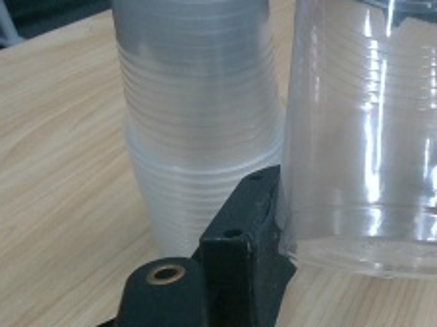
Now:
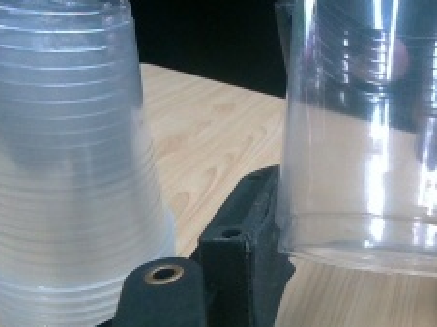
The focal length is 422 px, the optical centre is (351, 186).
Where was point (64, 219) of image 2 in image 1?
[196, 109]
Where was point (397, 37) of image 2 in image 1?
moved
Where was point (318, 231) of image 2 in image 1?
moved
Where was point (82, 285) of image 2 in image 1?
[208, 169]
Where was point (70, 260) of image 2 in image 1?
[200, 146]
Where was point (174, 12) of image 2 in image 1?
out of view
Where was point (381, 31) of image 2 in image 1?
moved
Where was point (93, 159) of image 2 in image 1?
[220, 54]
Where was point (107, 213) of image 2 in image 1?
[230, 107]
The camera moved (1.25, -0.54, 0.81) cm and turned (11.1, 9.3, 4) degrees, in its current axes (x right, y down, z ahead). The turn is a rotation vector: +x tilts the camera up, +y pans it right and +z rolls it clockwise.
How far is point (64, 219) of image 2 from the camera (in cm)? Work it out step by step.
Match in image 1: (196, 109)
Lens distortion: small
With the camera's turn undone = (196, 109) rotated by (-11.1, -9.3, -4) degrees = (113, 203)
Shift in x = 113 - 64 = 49 px
Pixels from centre = 113 - 351 = -238 px
Depth = (focal length * move right - pixels from centre * move ahead) / shift = (422 * 1.25 - (-238) * 0.81) / 49 = (527.5 - (-192.78)) / 49 = 720.28 / 49 = 14.7 cm
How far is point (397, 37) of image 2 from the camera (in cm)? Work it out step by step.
Match in image 1: it moved, so can't triangulate
Estimated depth: about 7.4 cm
